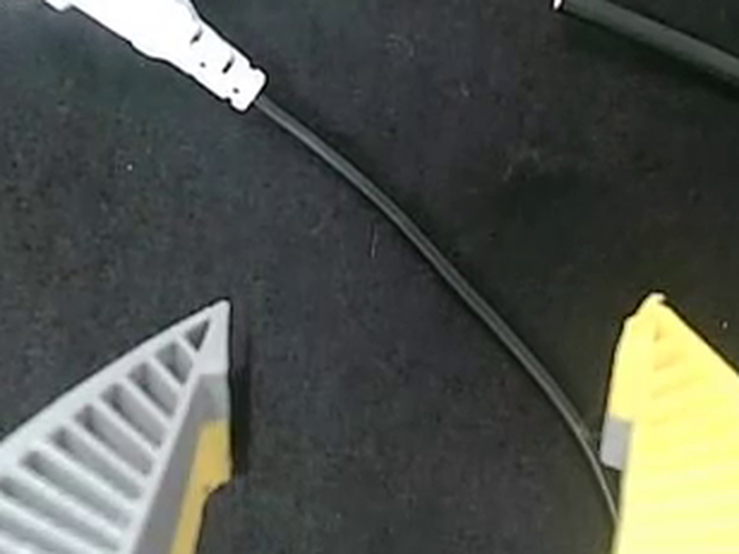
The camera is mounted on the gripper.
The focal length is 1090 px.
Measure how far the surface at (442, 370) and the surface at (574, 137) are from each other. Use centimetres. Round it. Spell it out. five centimetres
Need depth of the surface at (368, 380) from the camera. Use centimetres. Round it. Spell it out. twenty centimetres
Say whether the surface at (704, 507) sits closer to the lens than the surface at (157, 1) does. yes
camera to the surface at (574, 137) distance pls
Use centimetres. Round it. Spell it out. twenty centimetres
